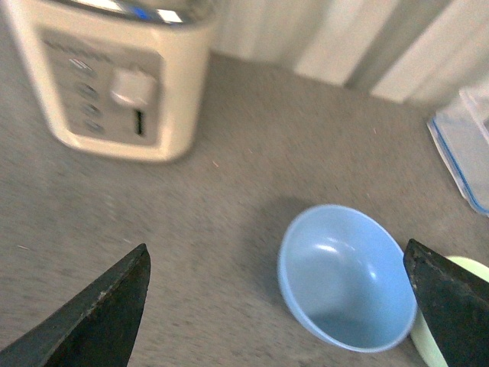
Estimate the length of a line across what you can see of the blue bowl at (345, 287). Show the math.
Actual size ≈ 13.9 cm
Edges: (324, 205), (363, 352)
Size in the image = √((363 - 324)² + (352 - 205)²) = 152 px
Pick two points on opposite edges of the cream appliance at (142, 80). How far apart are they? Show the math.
Actual size ≈ 14.1 cm
Edges: (31, 80), (203, 80)
Size in the image = 203 - 31 = 172 px
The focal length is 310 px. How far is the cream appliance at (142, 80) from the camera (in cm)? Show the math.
Distance = focal length · actual size / size in the image = 310 · 14.1 / 172 = 25.4 cm
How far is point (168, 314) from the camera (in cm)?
27.6
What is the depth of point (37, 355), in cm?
5.7
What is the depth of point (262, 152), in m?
0.430
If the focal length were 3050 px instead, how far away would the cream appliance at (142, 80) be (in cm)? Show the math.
Distance = focal length · actual size / size in the image = 3050 · 14.1 / 172 = 250.0 cm
